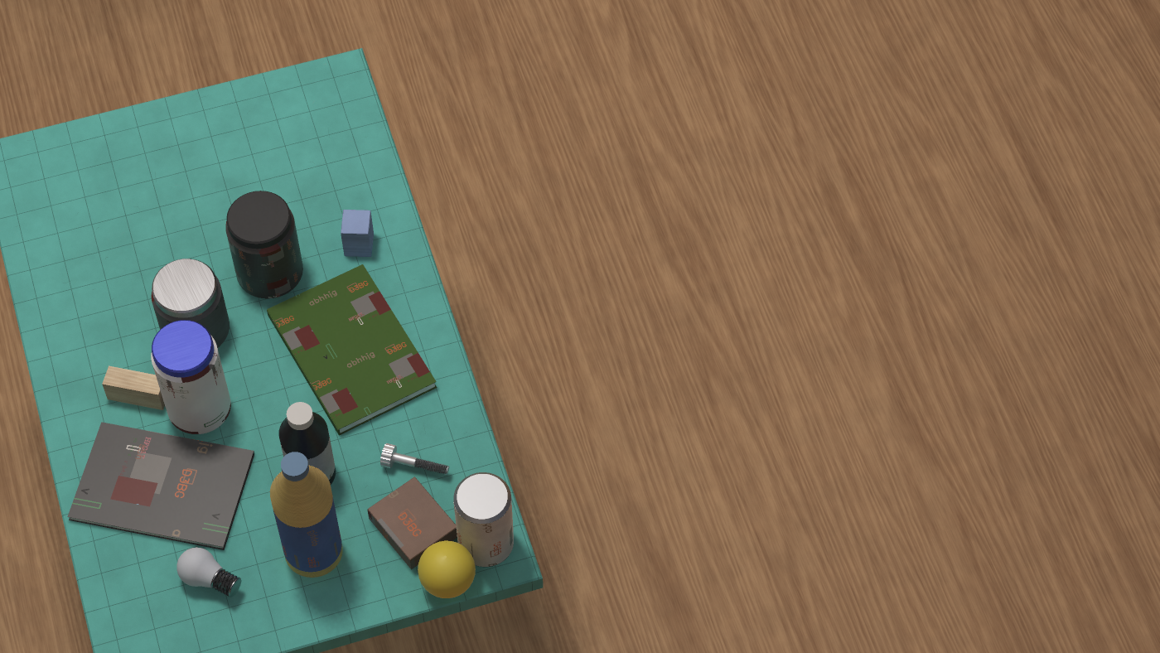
The bottle at x=306, y=517 and the spot at x=192, y=263: distance, in cm? Digits only.
=> 41
From where the camera stands, is the spot at x=931, y=592 or the bottle at x=306, y=517 closer?
=> bottle at x=306, y=517
Would the book at x=161, y=486 be more than 200 cm from the camera in this shot?
=> yes
Guess how far the box at x=412, y=521 is from the lens. (in cm) Digits only.
=> 280
What is the distance between the camera and the spot at x=351, y=278, in cm? Digits only.
=> 299
